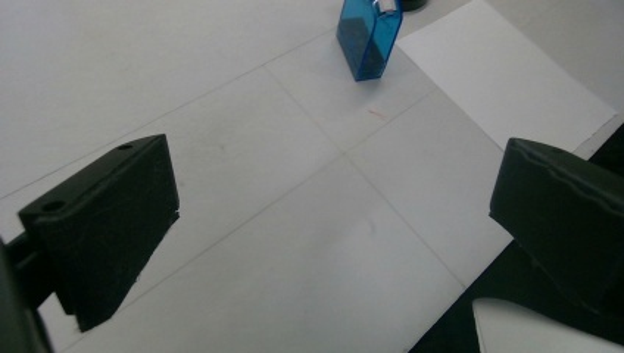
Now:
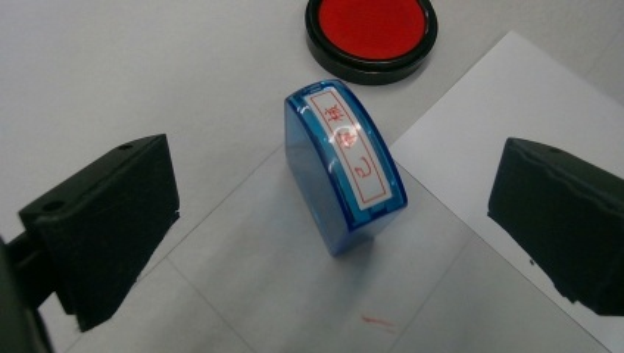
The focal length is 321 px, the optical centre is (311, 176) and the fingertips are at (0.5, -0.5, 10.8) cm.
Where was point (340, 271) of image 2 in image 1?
[359, 88]
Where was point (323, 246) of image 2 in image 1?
[351, 76]
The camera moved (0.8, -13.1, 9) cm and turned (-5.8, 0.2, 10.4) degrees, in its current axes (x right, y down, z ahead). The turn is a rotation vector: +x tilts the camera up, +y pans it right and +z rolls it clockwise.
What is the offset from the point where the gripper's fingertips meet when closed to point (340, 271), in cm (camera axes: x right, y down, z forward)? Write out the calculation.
In image 1: (359, 88)
Lens distortion: small
Without the rotation = (359, 88) rotated by (5.8, -0.2, -10.4) degrees = (339, 45)
Shift in y = 45 - 271 = -226 px
Pixels from centre = 45 - 176 = -131 px
Depth = (focal length * move down - pixels from centre * move ahead) / shift = (321 * (-13.1) - (-131) * 9) / (-226) = (-4205.1 - (-1179)) / (-226) = -3026.1 / (-226) = 13.4 cm
Right of the camera = (x - centre x) * depth / focal length = (340 - 311) * 13.4 / 321 = 1.2 cm
Down from the camera = (y - centre y) * depth / focal length = (271 - 176) * 13.4 / 321 = 4.0 cm
From the fingertips = (right, down, depth) - fingertips = (1.2, 4.0, 13.4) - (0.5, -0.5, 10.8) = (0.7, 4.5, 2.6) cm
Between the fingers? no
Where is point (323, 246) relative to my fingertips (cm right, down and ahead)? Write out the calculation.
In image 1: (351, 76)
Lens distortion: small
Without the rotation = (351, 76) rotated by (5.8, -0.2, -10.4) degrees = (329, 33)
Shift in y = 33 - 246 = -213 px
Pixels from centre = 33 - 176 = -143 px
Depth = (focal length * move down - pixels from centre * move ahead) / shift = (321 * (-13.1) - (-143) * 9) / (-213) = (-4205.1 - (-1287)) / (-213) = -2918.1 / (-213) = 13.7 cm
Right of the camera = (x - centre x) * depth / focal length = (323 - 311) * 13.7 / 321 = 0.5 cm
Down from the camera = (y - centre y) * depth / focal length = (246 - 176) * 13.7 / 321 = 3.0 cm
From the fingertips = (right, down, depth) - fingertips = (0.5, 3.0, 13.7) - (0.5, -0.5, 10.8) = (0.0, 3.5, 2.9) cm
Between the fingers? no
